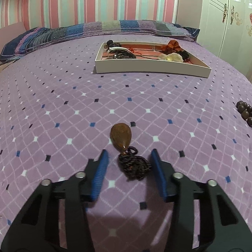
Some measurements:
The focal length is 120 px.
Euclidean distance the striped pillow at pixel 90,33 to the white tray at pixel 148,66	89 cm
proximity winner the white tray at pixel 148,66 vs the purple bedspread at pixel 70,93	the purple bedspread
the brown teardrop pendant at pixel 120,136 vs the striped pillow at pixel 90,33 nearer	the brown teardrop pendant
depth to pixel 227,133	14 cm
